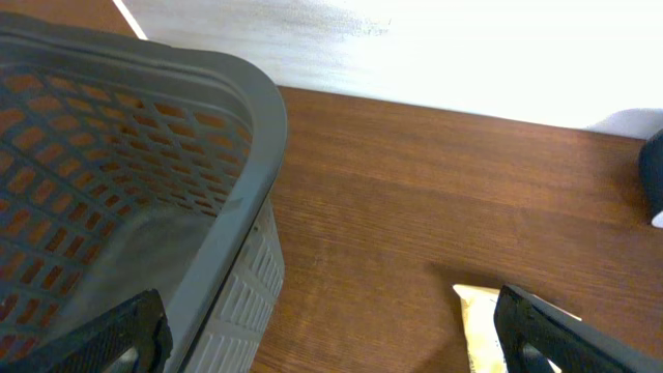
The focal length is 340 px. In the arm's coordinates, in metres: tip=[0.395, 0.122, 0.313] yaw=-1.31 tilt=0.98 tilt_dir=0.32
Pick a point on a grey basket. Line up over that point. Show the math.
Grey basket: at (143, 124)
Spot straight below the gripper: (352, 362)
Offset right in the picture ≈ -0.170 m
Offset up in the picture ≈ 0.169 m
Picture right, in the arm's axes = (cos(yaw), sin(yaw)) = (cos(-1.31), sin(-1.31)) = (0.258, -0.966)
Picture up, in the arm's axes = (-sin(yaw), cos(yaw)) = (0.966, 0.258)
Move = offset right × picture right + offset up × picture up = -0.170 × (0.258, -0.966) + 0.169 × (0.966, 0.258) = (0.119, 0.208) m
Goal = tip + move = (0.395, 0.122) + (0.119, 0.208) = (0.514, 0.330) m
Length of the move = √(0.119² + 0.208²) = 0.240 m
Lined up already (within 0.02 m)? 0.240 ≥ 0.02, so no
